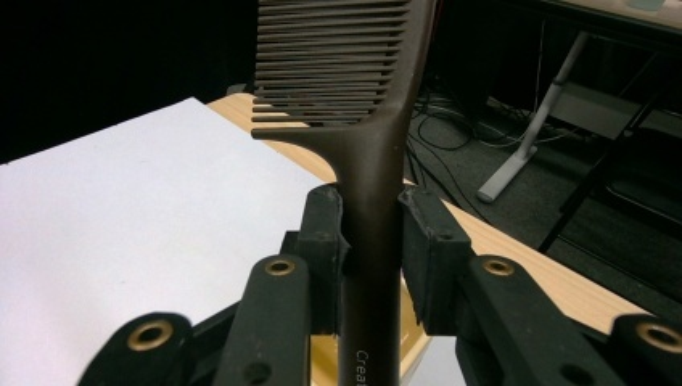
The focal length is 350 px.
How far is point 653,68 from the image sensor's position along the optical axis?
4.166 ft

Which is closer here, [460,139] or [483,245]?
[483,245]

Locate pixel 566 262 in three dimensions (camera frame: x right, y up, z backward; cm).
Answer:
(79.2, -24.7, -121.3)

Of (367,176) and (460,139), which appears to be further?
(460,139)

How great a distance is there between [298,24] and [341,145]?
29 millimetres

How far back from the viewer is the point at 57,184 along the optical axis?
393 mm

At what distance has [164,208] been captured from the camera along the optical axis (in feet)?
1.244

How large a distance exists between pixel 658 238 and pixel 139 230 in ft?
5.673

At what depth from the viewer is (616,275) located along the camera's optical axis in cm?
119.1

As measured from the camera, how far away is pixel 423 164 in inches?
63.10

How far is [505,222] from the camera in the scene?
135.1cm

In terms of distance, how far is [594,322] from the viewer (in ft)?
1.111

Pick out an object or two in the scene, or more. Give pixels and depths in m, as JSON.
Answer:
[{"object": "comb", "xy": [346, 66], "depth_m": 0.078}]

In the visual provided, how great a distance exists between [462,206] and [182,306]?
128.2cm

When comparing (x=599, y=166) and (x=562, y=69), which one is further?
(x=562, y=69)

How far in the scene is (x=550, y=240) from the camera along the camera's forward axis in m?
1.051

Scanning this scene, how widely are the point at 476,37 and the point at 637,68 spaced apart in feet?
1.964

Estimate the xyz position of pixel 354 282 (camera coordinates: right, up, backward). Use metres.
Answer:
(0.004, -0.022, -0.086)
